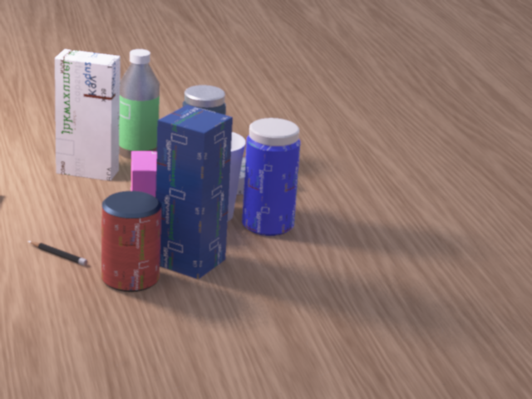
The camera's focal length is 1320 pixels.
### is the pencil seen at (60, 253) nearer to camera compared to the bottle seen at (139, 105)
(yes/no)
yes

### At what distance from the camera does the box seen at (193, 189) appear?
about 1.65m

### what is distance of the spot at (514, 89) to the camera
about 2.42m

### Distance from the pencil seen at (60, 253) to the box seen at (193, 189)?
about 0.21m

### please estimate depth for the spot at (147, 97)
about 1.99m

